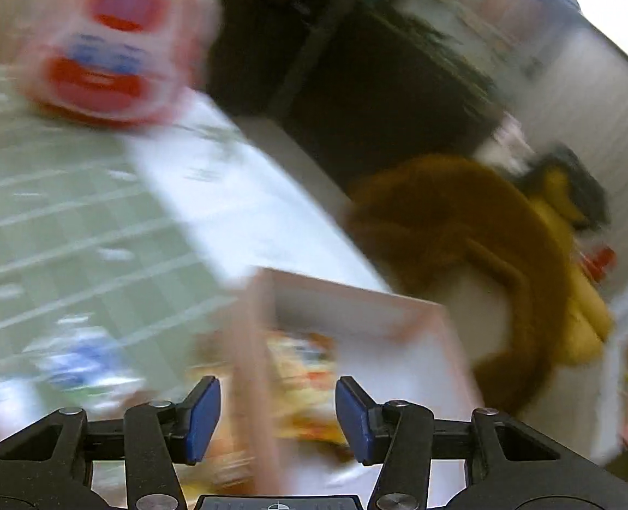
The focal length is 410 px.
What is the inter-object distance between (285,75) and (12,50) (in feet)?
7.18

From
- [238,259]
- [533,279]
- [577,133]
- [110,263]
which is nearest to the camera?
[110,263]

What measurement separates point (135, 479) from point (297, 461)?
24.1 cm

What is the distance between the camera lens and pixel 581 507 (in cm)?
4.8

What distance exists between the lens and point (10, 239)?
10.36 inches

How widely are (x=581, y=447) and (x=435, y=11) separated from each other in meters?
2.74

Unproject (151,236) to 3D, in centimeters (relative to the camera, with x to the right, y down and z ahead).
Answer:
(-14.5, -1.8, 34.7)

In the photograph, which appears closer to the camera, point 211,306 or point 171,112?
point 211,306

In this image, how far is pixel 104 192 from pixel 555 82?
467.1 cm

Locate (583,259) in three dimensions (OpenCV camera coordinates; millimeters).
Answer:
(2233, -7, 2840)

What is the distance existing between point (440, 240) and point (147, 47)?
0.57m

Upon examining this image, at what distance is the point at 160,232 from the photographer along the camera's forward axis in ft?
1.16

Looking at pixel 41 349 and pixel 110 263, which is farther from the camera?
pixel 110 263

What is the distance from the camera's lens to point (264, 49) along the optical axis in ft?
6.89

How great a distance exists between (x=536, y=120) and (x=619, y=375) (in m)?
2.71

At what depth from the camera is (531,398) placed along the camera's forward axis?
638mm

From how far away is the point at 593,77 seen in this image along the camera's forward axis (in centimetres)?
328.7

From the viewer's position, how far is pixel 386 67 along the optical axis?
6.469 ft

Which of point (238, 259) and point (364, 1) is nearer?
point (238, 259)

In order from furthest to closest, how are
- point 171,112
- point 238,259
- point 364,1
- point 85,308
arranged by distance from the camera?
point 364,1 → point 171,112 → point 238,259 → point 85,308

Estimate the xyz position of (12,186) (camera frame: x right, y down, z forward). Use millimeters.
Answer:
(-271, -69, 294)

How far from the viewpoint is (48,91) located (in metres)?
0.35

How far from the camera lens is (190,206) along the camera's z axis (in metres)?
0.40
